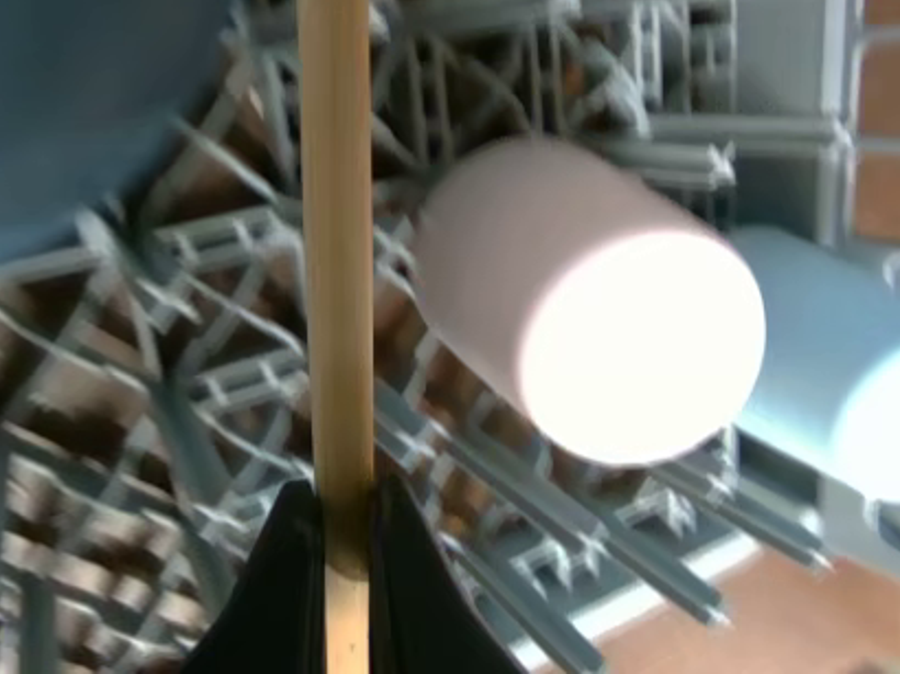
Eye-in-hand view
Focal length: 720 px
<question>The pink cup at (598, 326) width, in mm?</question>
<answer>About 57 millimeters.</answer>
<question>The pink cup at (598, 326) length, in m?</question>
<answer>Somewhere around 0.105 meters.</answer>
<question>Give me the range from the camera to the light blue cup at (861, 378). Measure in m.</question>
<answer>0.205 meters.</answer>
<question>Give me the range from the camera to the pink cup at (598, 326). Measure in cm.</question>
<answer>Roughly 15.1 centimeters from the viewpoint.</answer>
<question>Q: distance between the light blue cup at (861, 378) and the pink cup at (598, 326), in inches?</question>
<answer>4.4 inches or so.</answer>
